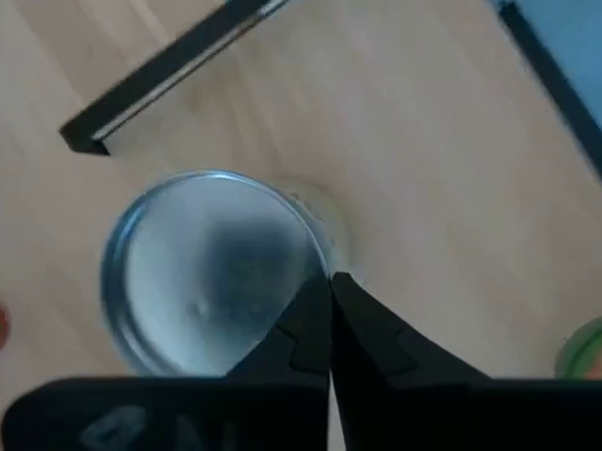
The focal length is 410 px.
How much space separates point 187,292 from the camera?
4.91 inches

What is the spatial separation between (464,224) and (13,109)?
1.240 feet

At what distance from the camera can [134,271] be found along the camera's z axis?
125 mm

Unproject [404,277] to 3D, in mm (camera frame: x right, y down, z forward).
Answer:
(53, 27, 213)

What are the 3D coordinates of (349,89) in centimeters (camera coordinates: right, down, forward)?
(2.4, -6.7, 20.2)

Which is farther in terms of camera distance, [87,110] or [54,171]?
[54,171]

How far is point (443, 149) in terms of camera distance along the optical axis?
0.674 feet

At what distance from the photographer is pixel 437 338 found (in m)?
0.22

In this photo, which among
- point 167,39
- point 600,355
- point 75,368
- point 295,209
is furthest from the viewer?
point 75,368

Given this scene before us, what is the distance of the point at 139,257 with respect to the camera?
0.12m

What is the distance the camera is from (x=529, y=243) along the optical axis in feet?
0.69

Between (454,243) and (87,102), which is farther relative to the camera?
(87,102)

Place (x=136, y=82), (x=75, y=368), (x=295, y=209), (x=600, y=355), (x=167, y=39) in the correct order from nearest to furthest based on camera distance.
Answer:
(x=295, y=209) < (x=136, y=82) < (x=600, y=355) < (x=167, y=39) < (x=75, y=368)

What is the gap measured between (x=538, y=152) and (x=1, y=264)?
429mm

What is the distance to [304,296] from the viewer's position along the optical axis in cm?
8.8

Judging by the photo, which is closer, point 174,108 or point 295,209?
point 295,209

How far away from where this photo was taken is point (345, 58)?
0.20m

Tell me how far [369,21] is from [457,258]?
0.413 ft

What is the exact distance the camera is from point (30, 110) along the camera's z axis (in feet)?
1.14

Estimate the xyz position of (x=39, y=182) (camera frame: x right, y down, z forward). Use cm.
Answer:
(-23.4, -3.9, 35.3)

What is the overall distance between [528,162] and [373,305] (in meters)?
0.16

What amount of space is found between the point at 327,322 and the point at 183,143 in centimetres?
15.7

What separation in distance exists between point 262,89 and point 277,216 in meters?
0.11
